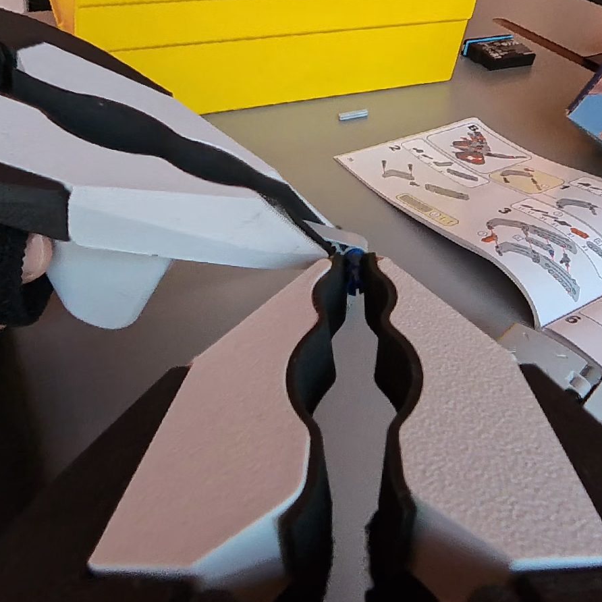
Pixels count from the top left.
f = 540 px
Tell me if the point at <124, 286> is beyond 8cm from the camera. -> Yes.
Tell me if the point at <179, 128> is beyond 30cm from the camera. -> No.
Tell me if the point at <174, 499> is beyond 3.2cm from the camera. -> Yes.
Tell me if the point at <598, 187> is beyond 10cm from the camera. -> Yes.
